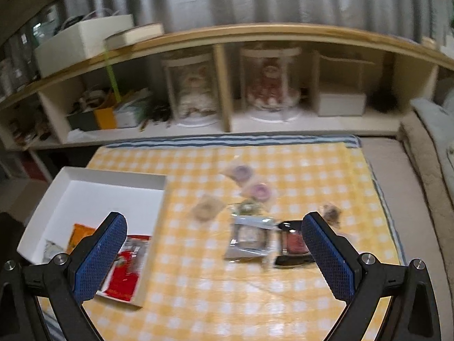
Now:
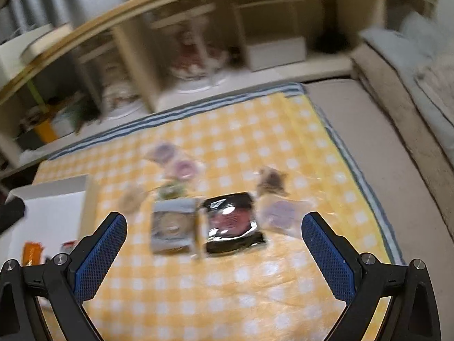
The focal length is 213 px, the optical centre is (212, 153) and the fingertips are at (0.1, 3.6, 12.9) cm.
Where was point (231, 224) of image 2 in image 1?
[300, 243]
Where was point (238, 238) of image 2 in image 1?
[304, 255]
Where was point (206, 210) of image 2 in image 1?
[278, 230]
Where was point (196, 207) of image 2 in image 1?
[272, 226]
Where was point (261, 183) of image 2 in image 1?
[325, 216]
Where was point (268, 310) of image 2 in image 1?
[315, 317]
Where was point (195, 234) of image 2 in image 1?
[268, 248]
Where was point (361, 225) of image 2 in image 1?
[388, 260]
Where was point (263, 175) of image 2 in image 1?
[327, 209]
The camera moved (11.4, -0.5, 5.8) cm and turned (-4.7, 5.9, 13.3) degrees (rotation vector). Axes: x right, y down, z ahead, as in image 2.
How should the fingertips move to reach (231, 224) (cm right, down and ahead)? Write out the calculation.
In image 1: (300, 243)
Lens distortion: too large to triangulate
Depth ≈ 26.9 cm
Right of the camera ≈ 2.6 cm
Down from the camera ≈ 9.3 cm
Offset = (right, down, depth) - fingertips = (2.6, 9.3, 26.9) - (0.1, 3.6, 12.9) = (2.5, 5.7, 14.0) cm
If I closed now, would that point be between the fingertips? no
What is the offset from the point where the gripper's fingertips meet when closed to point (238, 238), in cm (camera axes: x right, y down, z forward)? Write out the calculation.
In image 1: (304, 255)
Lens distortion: too large to triangulate
Depth ≈ 25.6 cm
Right of the camera ≈ 3.3 cm
Down from the camera ≈ 10.8 cm
Offset = (right, down, depth) - fingertips = (3.3, 10.8, 25.6) - (0.1, 3.6, 12.9) = (3.2, 7.2, 12.7) cm
If I closed now, would that point be between the fingertips? no
